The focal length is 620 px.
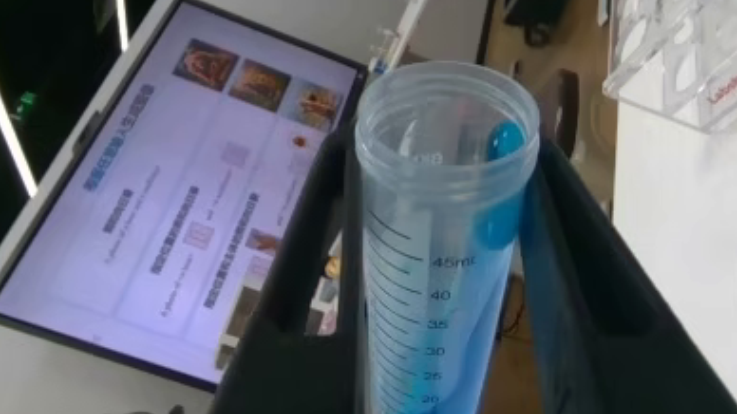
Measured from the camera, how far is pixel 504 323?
239.8cm

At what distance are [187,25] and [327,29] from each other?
2.999 ft

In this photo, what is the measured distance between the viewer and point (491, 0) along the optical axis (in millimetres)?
4570

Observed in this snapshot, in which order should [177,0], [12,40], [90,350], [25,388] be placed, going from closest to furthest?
[90,350]
[25,388]
[177,0]
[12,40]

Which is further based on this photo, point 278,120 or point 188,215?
point 278,120

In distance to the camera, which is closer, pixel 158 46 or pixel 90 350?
pixel 90 350

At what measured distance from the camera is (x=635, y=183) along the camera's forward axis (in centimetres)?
42.1

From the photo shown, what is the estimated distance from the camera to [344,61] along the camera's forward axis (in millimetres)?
3471

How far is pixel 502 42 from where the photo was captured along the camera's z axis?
379.9 cm

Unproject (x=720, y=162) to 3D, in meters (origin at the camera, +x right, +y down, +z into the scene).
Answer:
(0.200, -0.025, 0.339)

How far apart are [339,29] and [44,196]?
6.482 ft

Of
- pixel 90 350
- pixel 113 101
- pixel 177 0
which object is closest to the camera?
pixel 90 350

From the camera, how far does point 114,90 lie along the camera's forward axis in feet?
10.061

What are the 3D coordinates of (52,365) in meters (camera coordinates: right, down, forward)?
(-1.449, 0.724, 2.891)

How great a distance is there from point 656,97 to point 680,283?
0.143 m

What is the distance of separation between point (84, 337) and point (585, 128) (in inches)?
87.04

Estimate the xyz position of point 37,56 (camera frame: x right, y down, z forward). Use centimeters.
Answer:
(-266.6, -122.0, 492.7)

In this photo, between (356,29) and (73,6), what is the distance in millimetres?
2696

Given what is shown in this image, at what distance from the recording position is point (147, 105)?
10.059ft

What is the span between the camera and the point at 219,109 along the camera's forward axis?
315.4 centimetres

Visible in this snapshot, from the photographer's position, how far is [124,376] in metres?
2.927

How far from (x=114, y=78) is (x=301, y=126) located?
0.997m
